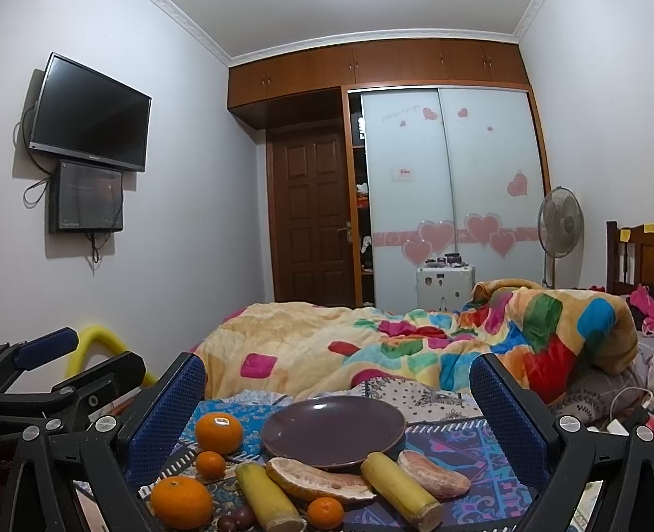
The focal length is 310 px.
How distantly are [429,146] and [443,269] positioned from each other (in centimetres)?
94.9

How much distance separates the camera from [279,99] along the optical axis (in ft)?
7.654

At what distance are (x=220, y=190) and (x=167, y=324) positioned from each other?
116.2 cm

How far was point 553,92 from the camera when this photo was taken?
1.519m

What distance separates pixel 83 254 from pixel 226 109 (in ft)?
6.010

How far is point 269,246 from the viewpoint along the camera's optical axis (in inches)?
121.02

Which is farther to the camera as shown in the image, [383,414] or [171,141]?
[171,141]

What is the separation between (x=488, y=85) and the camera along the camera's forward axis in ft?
6.312

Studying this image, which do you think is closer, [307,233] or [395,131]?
[395,131]

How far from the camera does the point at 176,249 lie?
1.792m

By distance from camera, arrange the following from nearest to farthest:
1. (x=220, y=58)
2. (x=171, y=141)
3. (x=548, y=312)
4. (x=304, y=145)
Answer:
(x=548, y=312) → (x=171, y=141) → (x=220, y=58) → (x=304, y=145)

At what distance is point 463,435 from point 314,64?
2.678m

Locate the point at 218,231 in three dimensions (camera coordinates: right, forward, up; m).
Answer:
(-0.828, 2.301, 0.263)

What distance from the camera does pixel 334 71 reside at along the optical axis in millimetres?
2184

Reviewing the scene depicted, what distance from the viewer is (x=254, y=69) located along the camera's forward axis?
2.327m

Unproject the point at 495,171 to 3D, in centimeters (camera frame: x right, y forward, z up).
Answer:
(123.8, 200.0, 70.3)

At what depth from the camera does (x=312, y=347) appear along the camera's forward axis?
819 mm

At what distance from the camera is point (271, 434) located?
380mm

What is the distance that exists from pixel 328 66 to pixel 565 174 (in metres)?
1.989

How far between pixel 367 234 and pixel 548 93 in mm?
1819

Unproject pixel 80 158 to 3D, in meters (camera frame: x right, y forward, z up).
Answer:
(-1.044, 0.963, 0.454)

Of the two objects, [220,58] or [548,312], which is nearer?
[548,312]

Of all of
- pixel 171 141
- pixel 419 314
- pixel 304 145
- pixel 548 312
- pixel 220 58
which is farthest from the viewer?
pixel 304 145
